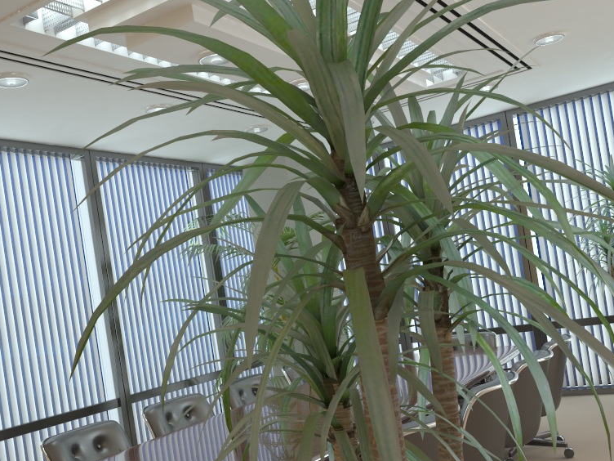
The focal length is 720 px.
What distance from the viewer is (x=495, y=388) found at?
361cm

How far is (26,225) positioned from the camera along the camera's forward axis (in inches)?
235

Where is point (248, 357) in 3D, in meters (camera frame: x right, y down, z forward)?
(-0.06, 0.12, 0.67)

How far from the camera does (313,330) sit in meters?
1.05

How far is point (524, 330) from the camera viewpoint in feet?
25.2

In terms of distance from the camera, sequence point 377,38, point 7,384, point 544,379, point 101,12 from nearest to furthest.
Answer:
point 377,38 → point 544,379 → point 101,12 → point 7,384

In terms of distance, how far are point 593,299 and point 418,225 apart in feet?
22.5

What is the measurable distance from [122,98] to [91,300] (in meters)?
2.06

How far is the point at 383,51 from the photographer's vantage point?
5.14 meters

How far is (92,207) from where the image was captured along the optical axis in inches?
254

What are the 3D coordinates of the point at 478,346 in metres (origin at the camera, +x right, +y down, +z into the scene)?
(1.57, 1.07, 6.62)

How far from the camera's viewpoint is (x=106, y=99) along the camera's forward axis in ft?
17.0

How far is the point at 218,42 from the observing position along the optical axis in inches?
34.0

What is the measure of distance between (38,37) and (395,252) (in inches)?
132

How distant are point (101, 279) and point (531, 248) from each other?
437 centimetres

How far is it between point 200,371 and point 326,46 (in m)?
6.90

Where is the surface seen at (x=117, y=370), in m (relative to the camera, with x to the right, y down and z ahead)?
(-1.70, 1.25, 6.32)

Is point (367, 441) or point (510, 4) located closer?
point (510, 4)

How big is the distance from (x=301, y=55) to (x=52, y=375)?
5.63 metres

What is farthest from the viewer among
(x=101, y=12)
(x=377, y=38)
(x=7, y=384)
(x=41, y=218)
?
(x=41, y=218)

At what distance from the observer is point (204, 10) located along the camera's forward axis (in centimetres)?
369

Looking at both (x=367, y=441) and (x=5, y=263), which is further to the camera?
(x=5, y=263)

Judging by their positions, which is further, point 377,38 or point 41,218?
point 41,218
